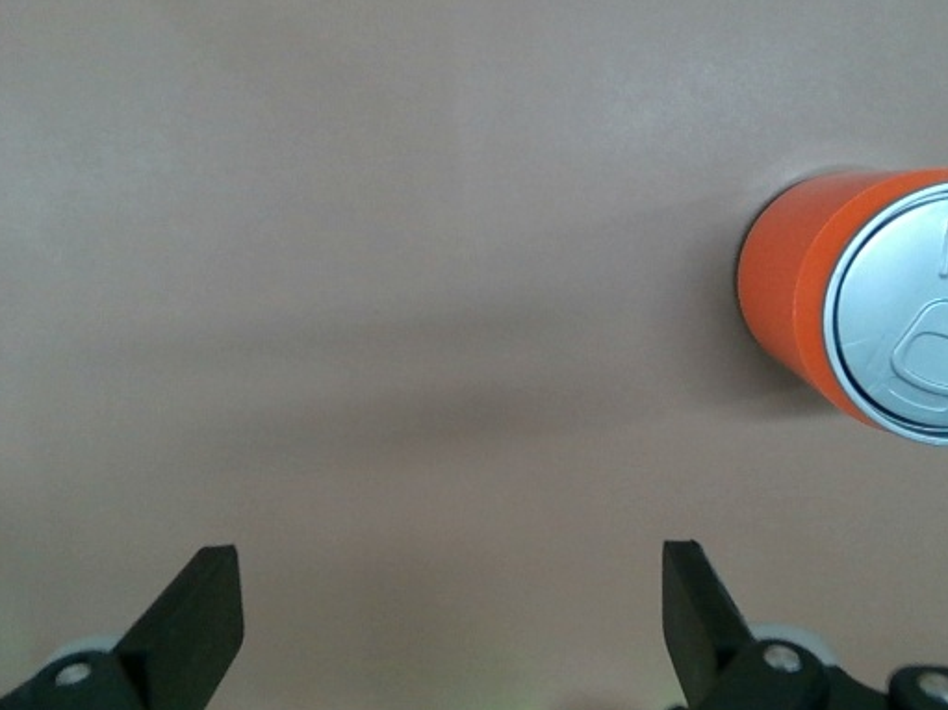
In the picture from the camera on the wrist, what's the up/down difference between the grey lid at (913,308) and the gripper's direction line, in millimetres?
up 17 millimetres
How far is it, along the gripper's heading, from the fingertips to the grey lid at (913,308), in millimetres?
278 millimetres
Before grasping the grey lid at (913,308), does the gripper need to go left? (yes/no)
no
